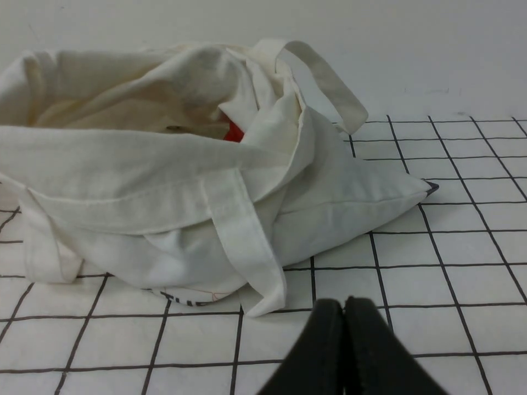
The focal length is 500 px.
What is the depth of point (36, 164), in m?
0.257
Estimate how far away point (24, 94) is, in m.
0.285
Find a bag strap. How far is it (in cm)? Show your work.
Location: (233, 213)
Edge pixels: (220, 171), (271, 311)
Size in pixels = sqrt((271 - 220)**2 + (311 - 171)**2) = 149 px
Actual size ~ 9.5 cm
Depth = focal length * actual size / size in pixels = 500 * 9.5 / 149 = 31.9 cm
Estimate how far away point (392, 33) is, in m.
0.494
